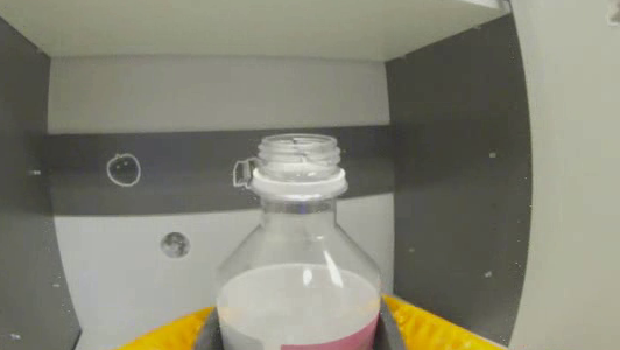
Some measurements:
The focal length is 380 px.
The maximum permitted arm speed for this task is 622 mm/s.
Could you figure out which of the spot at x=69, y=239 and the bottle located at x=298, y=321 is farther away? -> spot at x=69, y=239
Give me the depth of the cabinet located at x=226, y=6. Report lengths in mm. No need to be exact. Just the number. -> 301
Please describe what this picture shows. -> The picture shows a clear plastic bottle in front of yellow and dark gripper parts, inside a compartment with dark side panels and a pale back wall crossed by a dark horizontal band.
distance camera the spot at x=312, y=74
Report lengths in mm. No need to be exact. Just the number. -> 526
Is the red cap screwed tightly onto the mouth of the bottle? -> No, the bottle has no cap on it, and its threaded mouth is exposed.
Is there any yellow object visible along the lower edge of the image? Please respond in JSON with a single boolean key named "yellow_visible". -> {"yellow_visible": true}
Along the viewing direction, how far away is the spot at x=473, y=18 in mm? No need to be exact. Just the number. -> 348
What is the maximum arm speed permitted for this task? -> 622 mm/s
